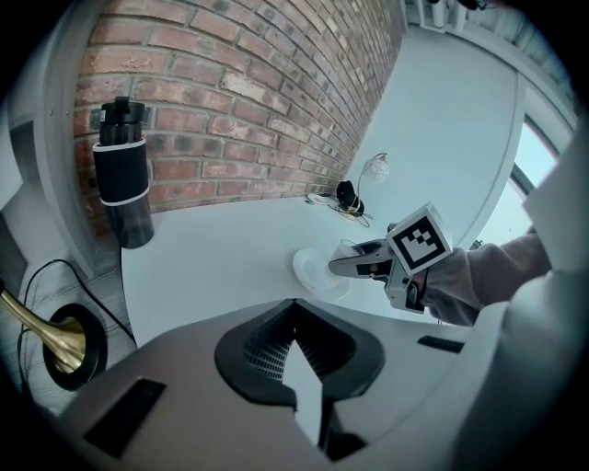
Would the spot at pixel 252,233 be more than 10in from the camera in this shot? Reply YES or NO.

YES.

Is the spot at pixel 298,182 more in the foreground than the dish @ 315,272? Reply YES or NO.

NO.

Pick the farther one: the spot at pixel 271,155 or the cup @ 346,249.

The spot at pixel 271,155.

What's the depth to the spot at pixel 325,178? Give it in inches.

34.2in.

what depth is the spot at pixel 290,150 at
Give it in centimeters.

50.7cm.

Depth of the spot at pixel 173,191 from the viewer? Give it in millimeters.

287mm.

